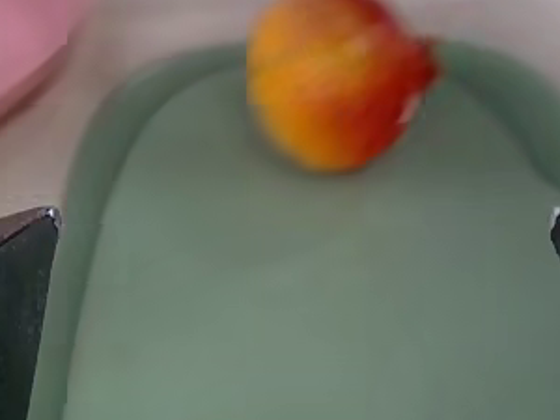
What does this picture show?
A round red-and-yellow fruit rests at the edge of a green tray on a pale surface, with part of a pink object in the corner and dark gripper parts at the sides.
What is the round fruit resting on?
A green tray
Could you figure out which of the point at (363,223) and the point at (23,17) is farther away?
The point at (23,17) is more distant.
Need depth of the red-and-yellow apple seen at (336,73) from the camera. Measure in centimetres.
Around 25.4 centimeters.
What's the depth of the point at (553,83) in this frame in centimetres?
32.2 centimeters from the camera.
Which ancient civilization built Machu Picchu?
The Inca civilization built Machu Picchu.
